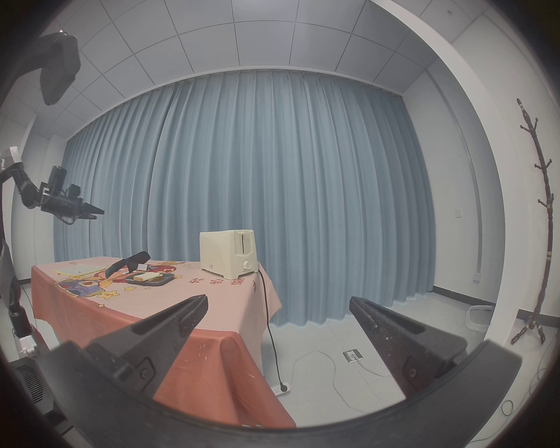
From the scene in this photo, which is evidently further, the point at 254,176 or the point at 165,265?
the point at 254,176

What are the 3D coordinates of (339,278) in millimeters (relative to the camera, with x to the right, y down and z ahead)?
(546, 507, 1305)

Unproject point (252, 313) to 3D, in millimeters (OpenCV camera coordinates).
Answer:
(-64, 206, 318)

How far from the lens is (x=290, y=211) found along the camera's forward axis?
4.276 ft

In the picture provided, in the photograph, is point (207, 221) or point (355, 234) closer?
point (207, 221)

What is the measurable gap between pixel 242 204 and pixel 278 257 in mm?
546

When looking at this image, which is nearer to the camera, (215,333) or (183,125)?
(215,333)

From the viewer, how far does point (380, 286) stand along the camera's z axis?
1310 millimetres

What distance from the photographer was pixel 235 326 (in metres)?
0.21

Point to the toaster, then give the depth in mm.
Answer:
(229,253), 466 mm

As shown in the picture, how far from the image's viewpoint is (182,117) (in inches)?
48.82

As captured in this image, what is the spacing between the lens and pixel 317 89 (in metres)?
1.37

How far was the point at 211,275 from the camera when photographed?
0.51 m

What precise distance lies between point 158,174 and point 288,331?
1.92 meters

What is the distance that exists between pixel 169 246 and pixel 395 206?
7.432 feet

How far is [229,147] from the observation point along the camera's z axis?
1271 mm

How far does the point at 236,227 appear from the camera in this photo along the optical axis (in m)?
1.26

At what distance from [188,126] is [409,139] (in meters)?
2.61
